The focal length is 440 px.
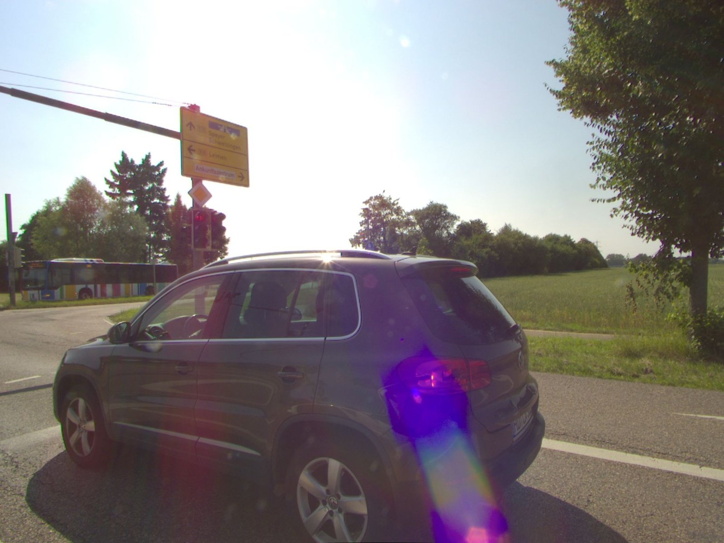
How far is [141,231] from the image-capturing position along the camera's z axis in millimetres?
47847

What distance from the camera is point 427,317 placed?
87.0 inches

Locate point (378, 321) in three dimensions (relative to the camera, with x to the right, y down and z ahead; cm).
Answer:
(9, 26, 235)

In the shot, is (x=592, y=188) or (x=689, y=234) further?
(x=592, y=188)

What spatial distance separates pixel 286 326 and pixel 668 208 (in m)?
8.02

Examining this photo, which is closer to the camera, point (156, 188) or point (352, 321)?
point (352, 321)

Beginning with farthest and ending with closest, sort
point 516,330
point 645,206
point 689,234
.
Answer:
point 645,206 > point 689,234 > point 516,330

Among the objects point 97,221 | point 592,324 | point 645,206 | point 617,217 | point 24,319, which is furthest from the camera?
point 97,221

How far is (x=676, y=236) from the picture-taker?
7878mm

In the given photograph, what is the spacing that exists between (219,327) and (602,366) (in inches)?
271

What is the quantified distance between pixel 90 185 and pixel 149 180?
18.2 m

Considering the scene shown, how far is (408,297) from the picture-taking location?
2351 millimetres

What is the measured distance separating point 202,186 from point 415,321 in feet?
44.0

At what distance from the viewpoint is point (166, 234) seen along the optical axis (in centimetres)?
5960

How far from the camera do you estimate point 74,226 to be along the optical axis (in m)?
42.5

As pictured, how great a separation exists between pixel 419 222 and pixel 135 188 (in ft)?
137

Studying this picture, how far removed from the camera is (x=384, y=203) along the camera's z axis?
225ft

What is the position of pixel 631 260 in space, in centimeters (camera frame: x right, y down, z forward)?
(522, -21, 845)

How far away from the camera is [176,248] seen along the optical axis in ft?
192

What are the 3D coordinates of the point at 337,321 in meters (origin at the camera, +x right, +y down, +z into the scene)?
(-0.14, 0.28, 2.61)

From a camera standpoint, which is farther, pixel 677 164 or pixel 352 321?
pixel 677 164

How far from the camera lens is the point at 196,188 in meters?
14.1

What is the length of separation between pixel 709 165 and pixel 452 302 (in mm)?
7122
